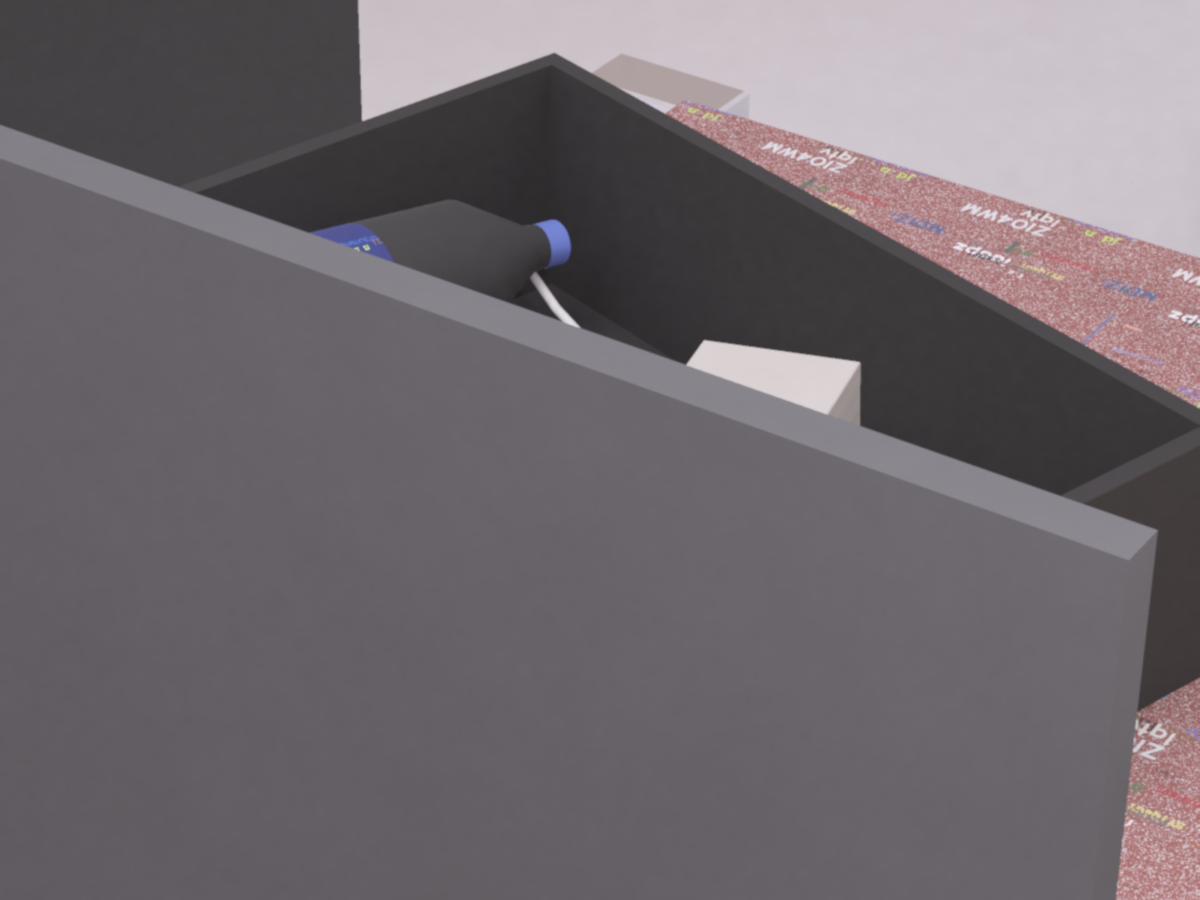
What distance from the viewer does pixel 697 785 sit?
122.1 cm

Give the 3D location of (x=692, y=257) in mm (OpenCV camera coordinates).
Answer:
(60, -125, 2249)

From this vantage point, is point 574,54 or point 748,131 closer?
point 748,131

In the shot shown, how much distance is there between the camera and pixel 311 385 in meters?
1.24

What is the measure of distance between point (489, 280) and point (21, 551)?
2.813 feet

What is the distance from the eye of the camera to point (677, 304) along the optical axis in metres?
2.28

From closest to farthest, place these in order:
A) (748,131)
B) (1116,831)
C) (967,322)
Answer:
(1116,831) < (967,322) < (748,131)

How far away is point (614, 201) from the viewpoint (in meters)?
2.30

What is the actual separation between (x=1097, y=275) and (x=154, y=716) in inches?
46.37

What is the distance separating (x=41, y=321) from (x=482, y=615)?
21.0 centimetres

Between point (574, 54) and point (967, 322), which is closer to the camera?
point (967, 322)

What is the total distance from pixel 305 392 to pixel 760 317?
0.99 m

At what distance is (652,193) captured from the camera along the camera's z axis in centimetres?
226.0

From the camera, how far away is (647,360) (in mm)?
1163

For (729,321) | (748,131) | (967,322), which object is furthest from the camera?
(748,131)

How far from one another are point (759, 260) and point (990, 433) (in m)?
0.21

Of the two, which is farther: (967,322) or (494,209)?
(494,209)

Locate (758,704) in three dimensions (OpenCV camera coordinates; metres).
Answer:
(0.054, 0.087, 1.185)

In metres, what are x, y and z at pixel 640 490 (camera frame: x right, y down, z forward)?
(0.014, 0.014, 1.171)

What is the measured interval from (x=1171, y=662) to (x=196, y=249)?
0.90 meters

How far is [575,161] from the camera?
2.32 m

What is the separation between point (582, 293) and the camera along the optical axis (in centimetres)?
236.3

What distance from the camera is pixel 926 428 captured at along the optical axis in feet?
6.96
